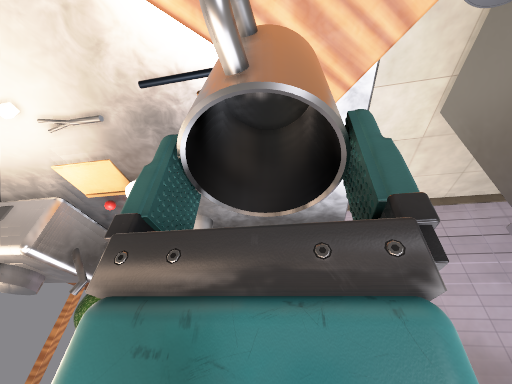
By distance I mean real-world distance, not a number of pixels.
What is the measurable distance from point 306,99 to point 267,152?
9.5 centimetres

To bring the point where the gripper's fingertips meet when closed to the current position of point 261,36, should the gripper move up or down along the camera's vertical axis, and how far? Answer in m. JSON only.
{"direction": "up", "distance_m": 0.063}

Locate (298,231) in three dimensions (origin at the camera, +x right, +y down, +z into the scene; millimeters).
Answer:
(12, 11, 66)

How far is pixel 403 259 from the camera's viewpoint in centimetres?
5.6

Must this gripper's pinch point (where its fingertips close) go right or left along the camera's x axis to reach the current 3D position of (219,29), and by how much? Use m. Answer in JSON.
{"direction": "left", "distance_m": 0.018}

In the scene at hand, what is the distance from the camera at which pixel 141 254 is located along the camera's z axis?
2.81 inches

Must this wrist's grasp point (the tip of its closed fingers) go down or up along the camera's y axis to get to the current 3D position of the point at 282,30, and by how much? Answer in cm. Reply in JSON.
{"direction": "up", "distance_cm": 7.4}

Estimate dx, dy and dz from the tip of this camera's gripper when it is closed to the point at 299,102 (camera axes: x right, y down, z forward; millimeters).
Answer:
(30, -47, 52)

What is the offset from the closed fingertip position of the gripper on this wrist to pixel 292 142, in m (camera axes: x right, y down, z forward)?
(0.024, -0.015, 0.050)

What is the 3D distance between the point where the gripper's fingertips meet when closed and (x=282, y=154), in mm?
50

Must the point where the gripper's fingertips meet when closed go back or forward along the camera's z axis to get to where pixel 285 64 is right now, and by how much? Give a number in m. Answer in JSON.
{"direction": "back", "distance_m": 0.030}

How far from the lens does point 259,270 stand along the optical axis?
0.202 ft

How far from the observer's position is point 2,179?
32.63 inches

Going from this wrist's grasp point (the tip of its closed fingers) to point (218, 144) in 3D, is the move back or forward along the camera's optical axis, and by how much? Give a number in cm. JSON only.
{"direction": "forward", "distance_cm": 3.1}

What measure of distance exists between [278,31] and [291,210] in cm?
10.6

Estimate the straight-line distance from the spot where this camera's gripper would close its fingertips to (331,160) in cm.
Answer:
3.7

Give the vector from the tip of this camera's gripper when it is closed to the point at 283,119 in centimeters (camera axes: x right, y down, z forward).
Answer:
(1.8, -3.8, 6.4)

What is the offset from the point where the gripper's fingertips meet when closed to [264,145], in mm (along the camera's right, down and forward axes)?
(2, -15, 58)

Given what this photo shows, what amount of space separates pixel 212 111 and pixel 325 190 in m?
0.093

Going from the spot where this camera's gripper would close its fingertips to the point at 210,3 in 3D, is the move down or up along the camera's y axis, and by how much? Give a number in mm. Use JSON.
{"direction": "up", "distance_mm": 41}
